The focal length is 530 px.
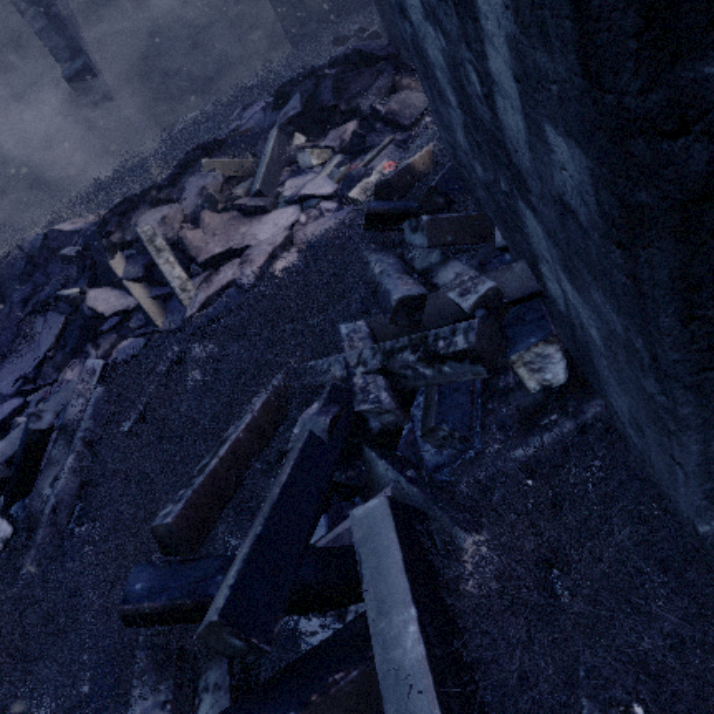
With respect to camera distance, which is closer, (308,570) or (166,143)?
(308,570)

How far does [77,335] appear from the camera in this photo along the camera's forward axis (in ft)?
17.6

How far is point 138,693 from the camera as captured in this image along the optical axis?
2.24 m

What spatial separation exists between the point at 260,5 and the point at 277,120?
6.02 meters

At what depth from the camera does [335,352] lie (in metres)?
3.46

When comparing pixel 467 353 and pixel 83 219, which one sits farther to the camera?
pixel 83 219

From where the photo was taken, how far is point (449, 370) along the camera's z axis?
2.57 m

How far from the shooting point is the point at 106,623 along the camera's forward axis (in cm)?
257

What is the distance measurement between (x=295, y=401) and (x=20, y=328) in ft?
15.7

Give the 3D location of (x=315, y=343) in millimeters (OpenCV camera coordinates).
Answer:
(-282, -99, 3435)

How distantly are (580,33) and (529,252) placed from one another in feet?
5.38

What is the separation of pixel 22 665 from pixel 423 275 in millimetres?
3092

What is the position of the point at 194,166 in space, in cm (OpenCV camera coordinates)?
(-199, -234, 618)

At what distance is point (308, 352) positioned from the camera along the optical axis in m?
3.45

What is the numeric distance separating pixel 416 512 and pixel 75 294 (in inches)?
192

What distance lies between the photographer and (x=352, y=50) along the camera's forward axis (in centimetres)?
641

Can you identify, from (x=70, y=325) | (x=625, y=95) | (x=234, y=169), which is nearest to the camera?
(x=625, y=95)

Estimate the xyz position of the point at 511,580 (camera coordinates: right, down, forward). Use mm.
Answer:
(561, 820, 2087)

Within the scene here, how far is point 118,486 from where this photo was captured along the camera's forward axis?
3.22 meters

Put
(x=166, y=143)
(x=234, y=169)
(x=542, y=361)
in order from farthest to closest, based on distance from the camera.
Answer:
(x=166, y=143), (x=234, y=169), (x=542, y=361)

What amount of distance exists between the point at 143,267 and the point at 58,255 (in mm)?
2133

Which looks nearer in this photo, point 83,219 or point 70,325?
point 70,325

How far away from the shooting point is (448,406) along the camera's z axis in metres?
2.68
